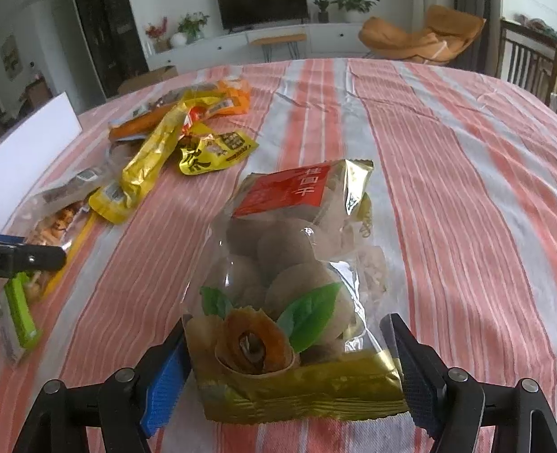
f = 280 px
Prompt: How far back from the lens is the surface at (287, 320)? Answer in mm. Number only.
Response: 80

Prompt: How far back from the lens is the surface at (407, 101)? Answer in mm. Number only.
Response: 297

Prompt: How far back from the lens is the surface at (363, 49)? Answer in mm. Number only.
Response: 2211

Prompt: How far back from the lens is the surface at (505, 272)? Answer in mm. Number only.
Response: 122

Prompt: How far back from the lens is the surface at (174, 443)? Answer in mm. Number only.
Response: 85

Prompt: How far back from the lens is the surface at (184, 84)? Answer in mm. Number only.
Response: 518

